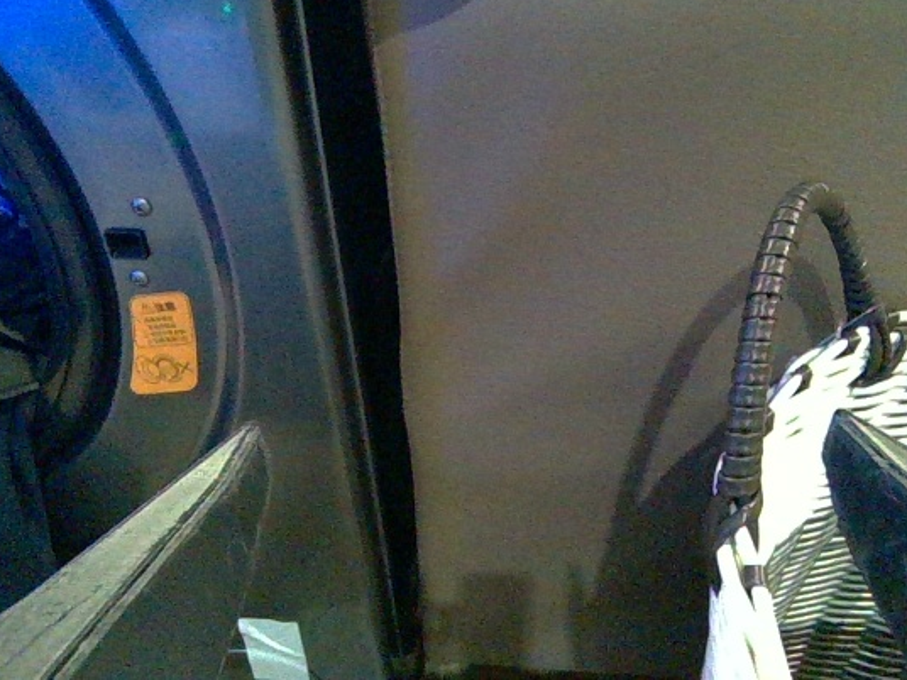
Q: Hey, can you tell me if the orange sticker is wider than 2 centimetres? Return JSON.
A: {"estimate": true}
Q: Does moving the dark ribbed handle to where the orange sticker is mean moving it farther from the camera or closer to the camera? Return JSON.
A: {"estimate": "farther"}
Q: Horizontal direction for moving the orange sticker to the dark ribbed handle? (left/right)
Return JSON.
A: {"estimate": "right"}
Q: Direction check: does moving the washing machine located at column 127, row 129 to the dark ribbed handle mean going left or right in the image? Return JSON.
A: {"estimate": "right"}
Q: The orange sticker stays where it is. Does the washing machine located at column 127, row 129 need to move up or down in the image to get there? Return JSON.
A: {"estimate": "down"}
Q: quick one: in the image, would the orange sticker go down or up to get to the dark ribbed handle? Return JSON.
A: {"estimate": "up"}
